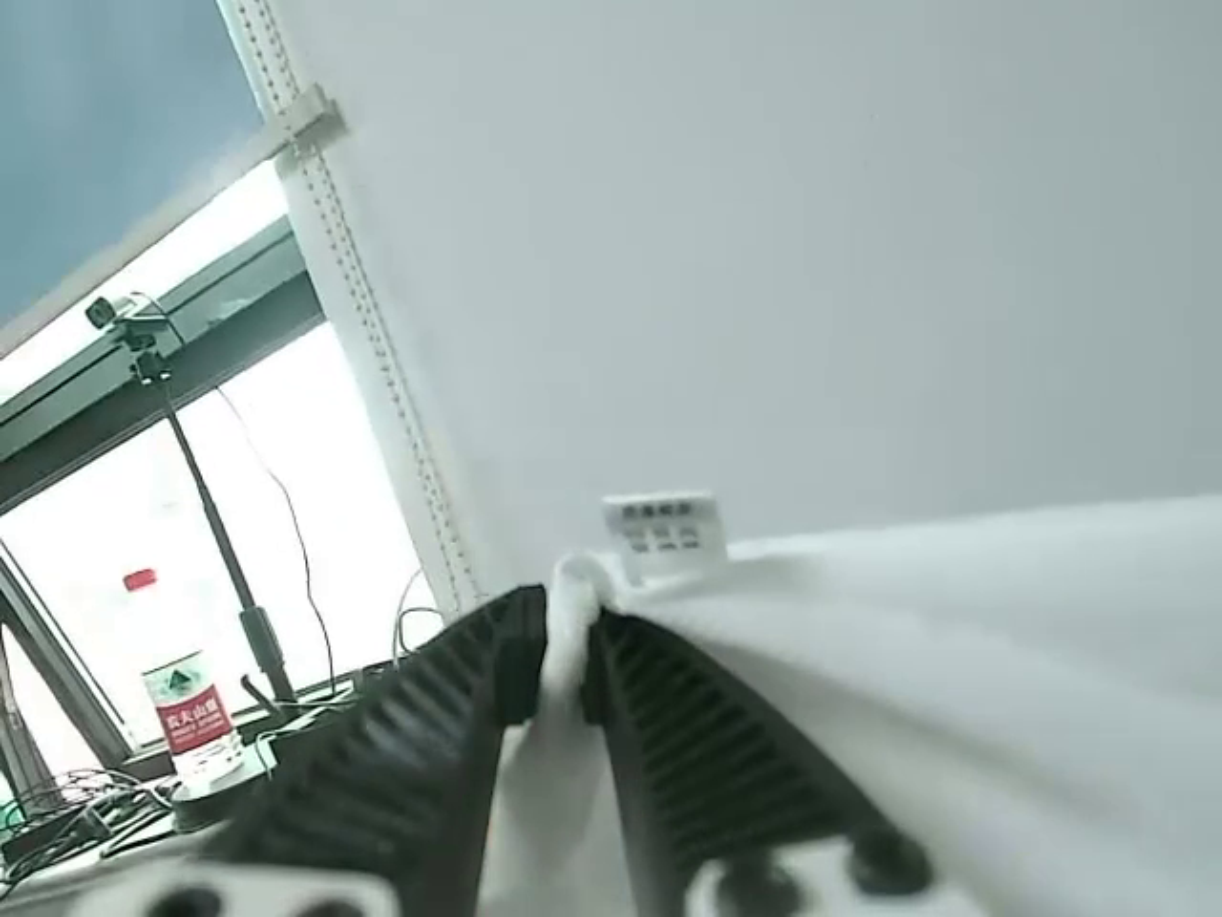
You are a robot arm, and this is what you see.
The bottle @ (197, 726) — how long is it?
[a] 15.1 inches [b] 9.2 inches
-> [b] 9.2 inches
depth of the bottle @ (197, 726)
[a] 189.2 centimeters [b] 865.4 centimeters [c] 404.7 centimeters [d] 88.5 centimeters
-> [d] 88.5 centimeters
